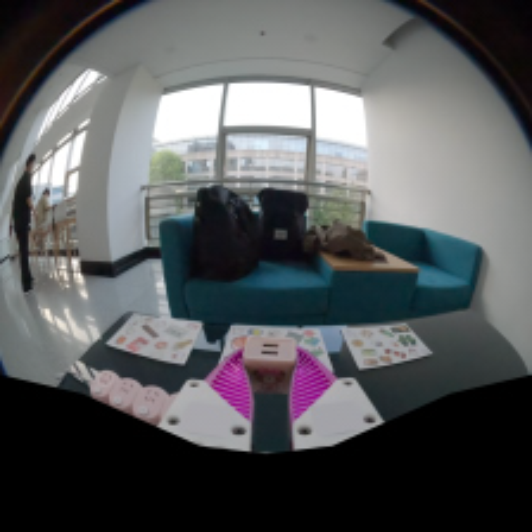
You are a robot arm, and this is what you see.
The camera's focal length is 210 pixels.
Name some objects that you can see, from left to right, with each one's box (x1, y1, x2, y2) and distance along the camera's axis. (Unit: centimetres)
1. white sticker sheet: [107, 314, 202, 366]; 40.1 cm
2. teal sofa: [159, 216, 480, 325]; 80.6 cm
3. black backpack: [192, 185, 261, 280]; 80.1 cm
4. white sticker sheet: [221, 325, 335, 373]; 44.0 cm
5. black backpack: [256, 188, 309, 261]; 117.4 cm
6. brown jacket: [304, 221, 385, 261]; 89.0 cm
7. white sticker sheet: [342, 323, 432, 370]; 39.3 cm

